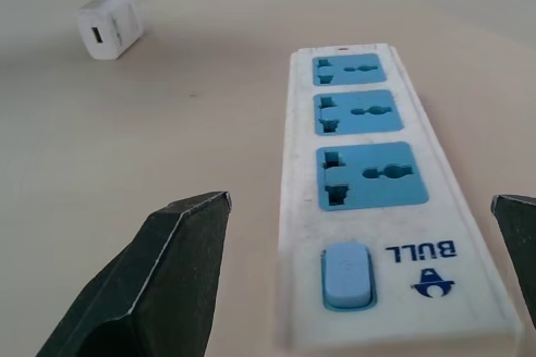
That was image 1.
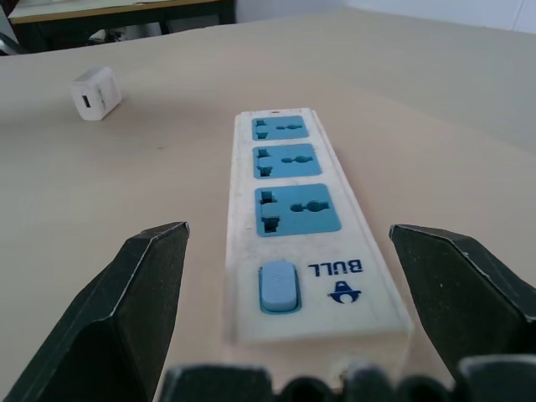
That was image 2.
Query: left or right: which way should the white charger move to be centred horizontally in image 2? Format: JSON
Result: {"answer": "right"}
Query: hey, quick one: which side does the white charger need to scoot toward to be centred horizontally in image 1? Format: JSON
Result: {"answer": "right"}
